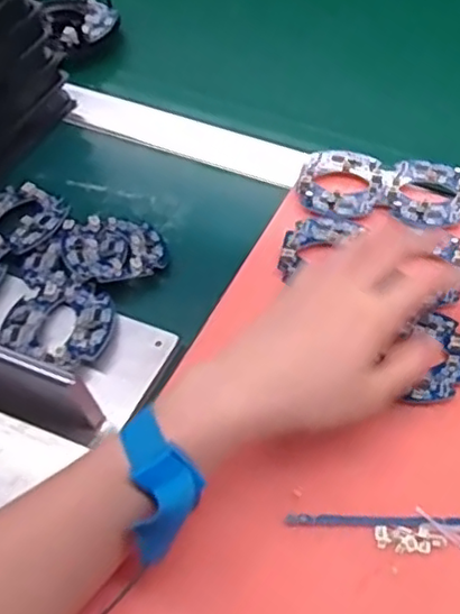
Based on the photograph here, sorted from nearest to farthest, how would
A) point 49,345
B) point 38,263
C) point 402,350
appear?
point 402,350
point 49,345
point 38,263

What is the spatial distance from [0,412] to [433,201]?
317mm

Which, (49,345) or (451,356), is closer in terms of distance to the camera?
(451,356)

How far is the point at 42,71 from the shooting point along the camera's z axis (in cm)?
56.1

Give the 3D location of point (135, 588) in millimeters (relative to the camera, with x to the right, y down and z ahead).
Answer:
(-43, 138, 345)

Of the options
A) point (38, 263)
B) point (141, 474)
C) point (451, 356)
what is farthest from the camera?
point (38, 263)

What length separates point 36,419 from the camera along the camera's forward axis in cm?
42.8

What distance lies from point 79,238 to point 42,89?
0.497ft

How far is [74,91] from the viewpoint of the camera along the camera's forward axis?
597 millimetres

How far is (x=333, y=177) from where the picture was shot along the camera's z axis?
498 millimetres

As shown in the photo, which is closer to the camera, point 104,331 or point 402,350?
point 402,350

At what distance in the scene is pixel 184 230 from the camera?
0.519 metres

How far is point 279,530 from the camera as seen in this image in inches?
14.13

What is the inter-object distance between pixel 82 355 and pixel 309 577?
19.0 centimetres

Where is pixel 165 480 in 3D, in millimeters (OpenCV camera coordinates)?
(-27, 79, 318)

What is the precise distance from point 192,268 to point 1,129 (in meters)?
0.184

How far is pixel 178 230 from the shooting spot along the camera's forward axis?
0.518m

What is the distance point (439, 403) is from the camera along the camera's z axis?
0.389 metres

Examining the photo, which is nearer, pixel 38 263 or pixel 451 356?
pixel 451 356

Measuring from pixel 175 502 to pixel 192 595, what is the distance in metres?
0.063

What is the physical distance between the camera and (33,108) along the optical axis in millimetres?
566

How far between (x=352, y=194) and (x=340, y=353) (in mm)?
182

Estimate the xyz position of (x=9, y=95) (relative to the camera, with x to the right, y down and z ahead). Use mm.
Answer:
(-157, -157, 540)
